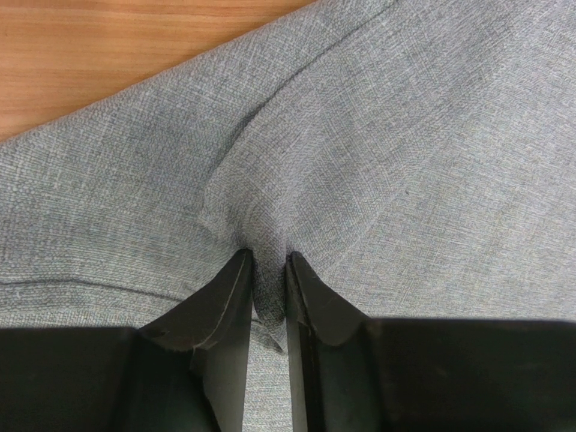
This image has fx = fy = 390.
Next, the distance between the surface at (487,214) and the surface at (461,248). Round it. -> 2cm.
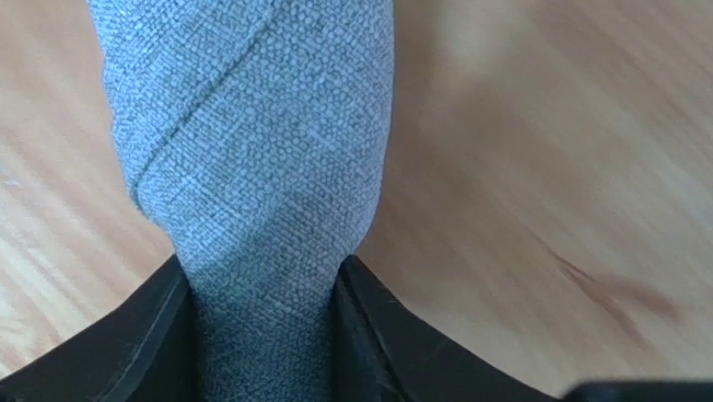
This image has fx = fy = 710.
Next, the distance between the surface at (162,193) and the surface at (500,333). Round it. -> 8cm.
